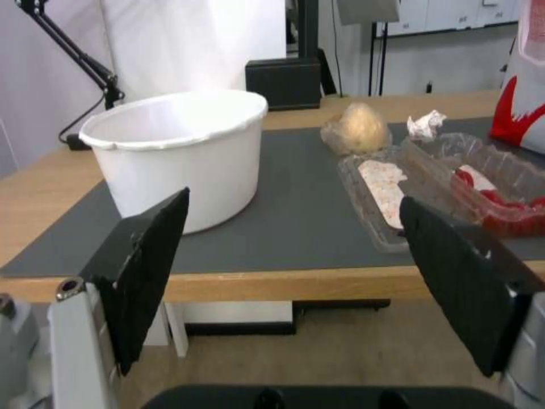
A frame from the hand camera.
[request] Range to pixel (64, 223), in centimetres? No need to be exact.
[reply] I'd estimate 36 centimetres.
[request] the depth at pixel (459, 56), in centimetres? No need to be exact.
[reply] Roughly 309 centimetres.
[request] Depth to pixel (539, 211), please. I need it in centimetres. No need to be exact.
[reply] The depth is 26 centimetres.
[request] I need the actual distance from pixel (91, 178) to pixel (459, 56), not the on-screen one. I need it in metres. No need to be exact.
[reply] Best guess: 3.79 metres.
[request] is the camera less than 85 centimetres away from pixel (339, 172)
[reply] yep
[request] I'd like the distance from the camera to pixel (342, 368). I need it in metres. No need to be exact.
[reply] Pixel (342, 368) sits about 1.09 metres away.
